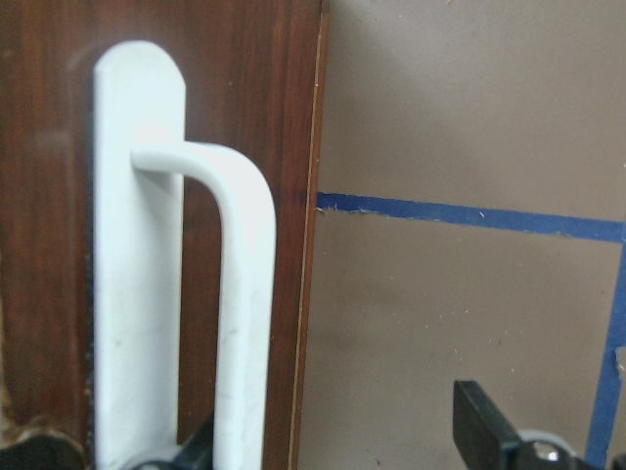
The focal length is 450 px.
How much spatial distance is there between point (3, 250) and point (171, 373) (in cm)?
6.5

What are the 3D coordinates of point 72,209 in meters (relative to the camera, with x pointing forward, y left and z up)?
(0.099, 0.054, 0.005)

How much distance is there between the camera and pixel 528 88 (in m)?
0.217

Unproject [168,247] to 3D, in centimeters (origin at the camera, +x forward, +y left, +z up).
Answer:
(12.6, 4.2, -0.4)

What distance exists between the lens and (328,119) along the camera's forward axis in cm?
25.5

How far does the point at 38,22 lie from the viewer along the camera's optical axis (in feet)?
0.290

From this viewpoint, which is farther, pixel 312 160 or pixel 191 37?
pixel 312 160

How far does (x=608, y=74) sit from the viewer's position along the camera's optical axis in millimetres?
205

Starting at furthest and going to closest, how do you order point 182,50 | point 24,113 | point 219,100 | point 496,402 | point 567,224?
point 496,402 > point 567,224 > point 219,100 > point 182,50 > point 24,113

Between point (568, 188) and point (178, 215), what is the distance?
0.183 metres

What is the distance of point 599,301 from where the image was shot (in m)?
0.217

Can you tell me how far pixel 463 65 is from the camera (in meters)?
0.227

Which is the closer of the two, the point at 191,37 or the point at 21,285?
the point at 21,285

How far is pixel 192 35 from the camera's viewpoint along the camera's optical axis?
5.12 inches

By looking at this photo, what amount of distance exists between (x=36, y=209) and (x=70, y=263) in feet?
0.047

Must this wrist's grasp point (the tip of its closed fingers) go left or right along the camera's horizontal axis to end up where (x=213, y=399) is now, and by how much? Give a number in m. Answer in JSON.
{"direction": "left", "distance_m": 0.048}

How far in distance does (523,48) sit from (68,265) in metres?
0.215

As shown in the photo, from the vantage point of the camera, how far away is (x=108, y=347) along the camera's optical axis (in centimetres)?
10.9

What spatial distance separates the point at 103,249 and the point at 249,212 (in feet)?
0.114

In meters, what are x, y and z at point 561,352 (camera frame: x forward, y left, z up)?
(0.226, -0.122, -0.060)

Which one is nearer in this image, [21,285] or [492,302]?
[21,285]

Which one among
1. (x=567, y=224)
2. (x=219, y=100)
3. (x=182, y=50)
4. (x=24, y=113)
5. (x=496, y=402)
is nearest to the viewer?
(x=24, y=113)

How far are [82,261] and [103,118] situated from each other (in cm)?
3.2

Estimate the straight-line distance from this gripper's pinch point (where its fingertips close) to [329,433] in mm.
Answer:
134

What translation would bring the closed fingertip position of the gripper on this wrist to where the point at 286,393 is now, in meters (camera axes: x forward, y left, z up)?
(0.094, 0.029, -0.030)

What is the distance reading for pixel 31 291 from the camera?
0.093 metres

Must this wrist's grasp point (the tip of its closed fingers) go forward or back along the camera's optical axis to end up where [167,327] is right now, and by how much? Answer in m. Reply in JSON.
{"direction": "back", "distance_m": 0.027}
